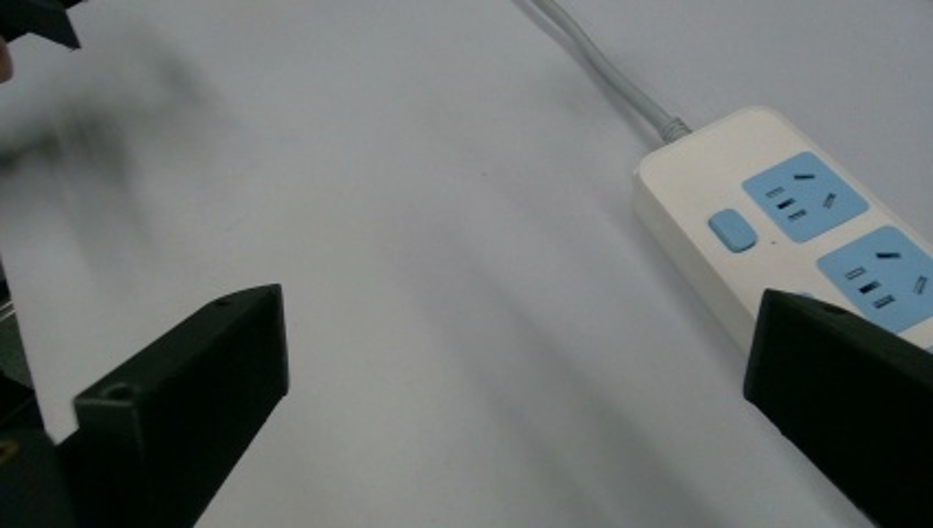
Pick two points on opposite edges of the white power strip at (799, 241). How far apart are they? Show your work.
Actual span ≈ 7.7 cm
Endpoints: (726, 325), (855, 180)
Apparent span = sqrt((855 - 726)^2 + (325 - 180)^2) = 194 px
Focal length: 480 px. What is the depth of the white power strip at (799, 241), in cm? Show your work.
Depth = focal length * actual span / apparent span = 480 * 7.7 / 194 = 19.1 cm
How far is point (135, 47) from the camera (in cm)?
38.4
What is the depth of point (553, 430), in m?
0.197
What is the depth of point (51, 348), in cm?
26.8
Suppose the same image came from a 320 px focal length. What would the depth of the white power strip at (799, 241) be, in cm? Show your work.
Depth = focal length * actual span / apparent span = 320 * 7.7 / 194 = 12.7 cm
